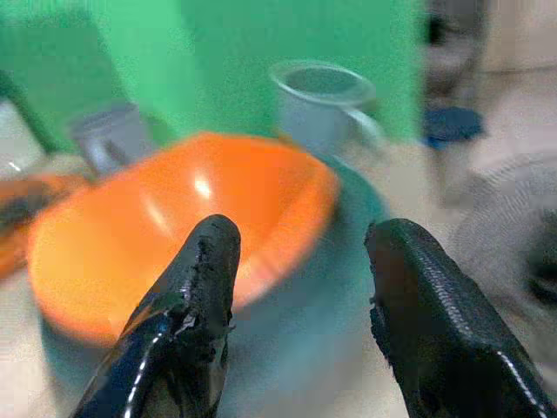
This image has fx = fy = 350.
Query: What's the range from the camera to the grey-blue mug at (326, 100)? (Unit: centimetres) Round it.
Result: 28 centimetres
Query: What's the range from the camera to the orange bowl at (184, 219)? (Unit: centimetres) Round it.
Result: 29 centimetres
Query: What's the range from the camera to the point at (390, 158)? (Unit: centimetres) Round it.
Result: 35 centimetres
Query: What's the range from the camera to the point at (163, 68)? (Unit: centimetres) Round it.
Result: 40 centimetres
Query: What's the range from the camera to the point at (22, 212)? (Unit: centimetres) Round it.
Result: 38 centimetres
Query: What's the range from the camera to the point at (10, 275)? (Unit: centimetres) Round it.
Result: 30 centimetres
